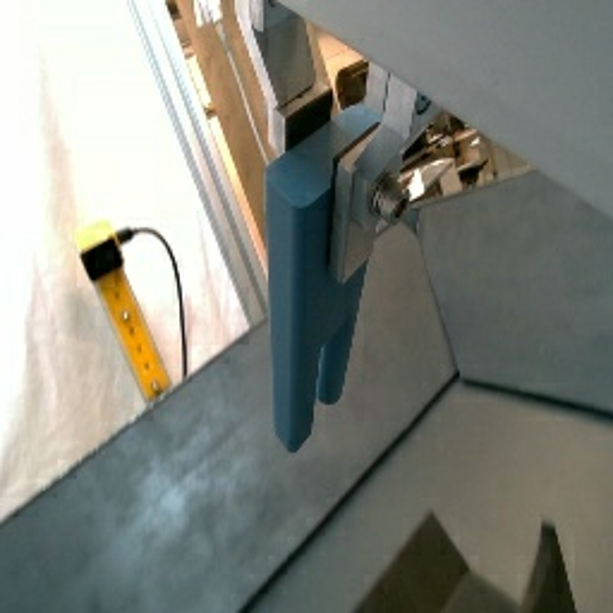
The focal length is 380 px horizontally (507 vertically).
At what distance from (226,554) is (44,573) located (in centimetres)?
17.6

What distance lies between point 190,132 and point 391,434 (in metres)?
0.410

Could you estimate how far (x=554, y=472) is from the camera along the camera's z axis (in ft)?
1.037

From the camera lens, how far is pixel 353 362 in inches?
19.28

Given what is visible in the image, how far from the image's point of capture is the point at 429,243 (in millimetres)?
586

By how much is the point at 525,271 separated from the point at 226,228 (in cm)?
39.6

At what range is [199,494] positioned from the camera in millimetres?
403

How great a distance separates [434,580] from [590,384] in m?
0.210

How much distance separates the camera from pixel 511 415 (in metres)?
0.391

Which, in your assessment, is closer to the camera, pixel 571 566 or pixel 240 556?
pixel 571 566

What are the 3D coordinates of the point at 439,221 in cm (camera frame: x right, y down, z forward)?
(21.6, -10.2, 57.8)

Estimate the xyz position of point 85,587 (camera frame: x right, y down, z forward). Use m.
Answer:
(-0.206, 0.201, 0.357)

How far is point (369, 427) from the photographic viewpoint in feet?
1.465

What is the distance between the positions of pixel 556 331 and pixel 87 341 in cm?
56.5

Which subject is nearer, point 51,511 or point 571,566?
point 571,566

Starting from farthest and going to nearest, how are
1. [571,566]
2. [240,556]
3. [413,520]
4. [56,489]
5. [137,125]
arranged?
1. [137,125]
2. [56,489]
3. [240,556]
4. [413,520]
5. [571,566]

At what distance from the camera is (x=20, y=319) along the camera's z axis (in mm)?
455

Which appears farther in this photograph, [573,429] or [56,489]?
[56,489]

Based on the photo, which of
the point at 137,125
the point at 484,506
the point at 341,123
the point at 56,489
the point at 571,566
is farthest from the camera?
the point at 137,125

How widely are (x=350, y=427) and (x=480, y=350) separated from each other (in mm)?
176

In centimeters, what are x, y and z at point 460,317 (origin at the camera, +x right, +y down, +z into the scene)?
(21.6, 0.8, 50.0)

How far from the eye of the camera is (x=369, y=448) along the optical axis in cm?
43.3

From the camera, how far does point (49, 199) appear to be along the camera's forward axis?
0.479 m
